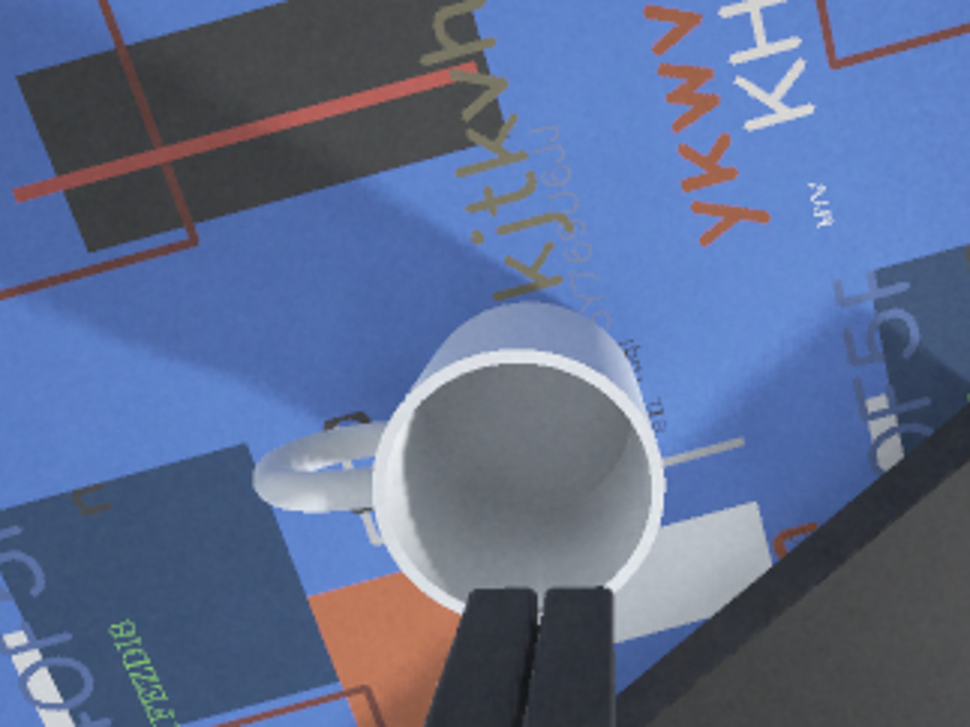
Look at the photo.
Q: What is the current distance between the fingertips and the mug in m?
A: About 0.177 metres.
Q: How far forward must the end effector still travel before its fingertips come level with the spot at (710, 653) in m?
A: The spot at (710, 653): 0.160 metres.
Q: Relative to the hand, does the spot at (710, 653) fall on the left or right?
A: right
